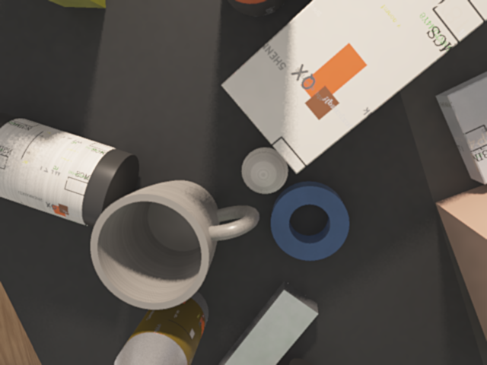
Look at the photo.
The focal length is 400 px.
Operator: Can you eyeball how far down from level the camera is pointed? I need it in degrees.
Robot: 77
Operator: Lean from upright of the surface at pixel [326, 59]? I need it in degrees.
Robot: 90
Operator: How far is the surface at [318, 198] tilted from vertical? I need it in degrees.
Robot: 90
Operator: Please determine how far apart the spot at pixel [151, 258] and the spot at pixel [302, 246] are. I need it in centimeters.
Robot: 12.1
